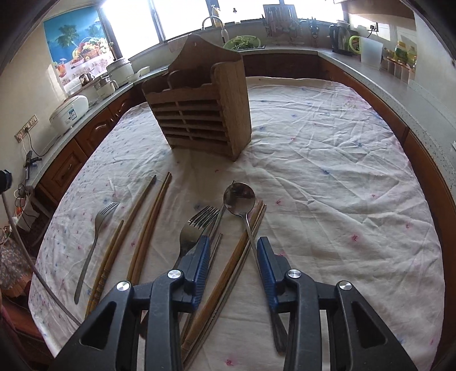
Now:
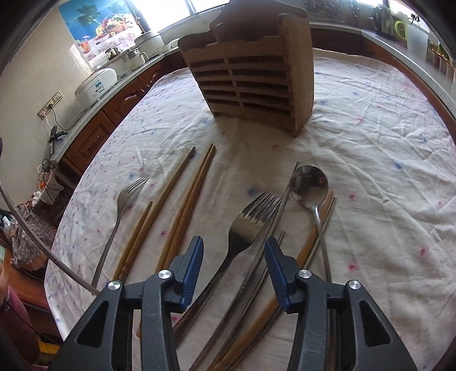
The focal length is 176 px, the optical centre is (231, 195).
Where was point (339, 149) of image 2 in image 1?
[270, 166]
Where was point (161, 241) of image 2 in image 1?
[131, 250]
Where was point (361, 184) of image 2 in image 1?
[287, 192]
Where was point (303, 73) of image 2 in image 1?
[237, 108]
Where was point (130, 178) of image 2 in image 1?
[105, 202]
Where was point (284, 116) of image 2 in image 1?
[222, 145]
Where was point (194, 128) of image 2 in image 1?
[155, 159]
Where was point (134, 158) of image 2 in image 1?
[107, 186]
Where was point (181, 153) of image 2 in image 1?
[145, 180]
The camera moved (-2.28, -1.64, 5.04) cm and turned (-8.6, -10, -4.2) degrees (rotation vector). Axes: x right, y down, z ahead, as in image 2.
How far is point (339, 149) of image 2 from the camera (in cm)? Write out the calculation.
Same point in image 1: (270, 166)
Lens distortion: too large to triangulate
Depth ~ 16.0 cm
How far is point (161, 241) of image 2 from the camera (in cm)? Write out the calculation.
Same point in image 1: (131, 250)
Lens distortion: too large to triangulate
Depth ~ 16.7 cm
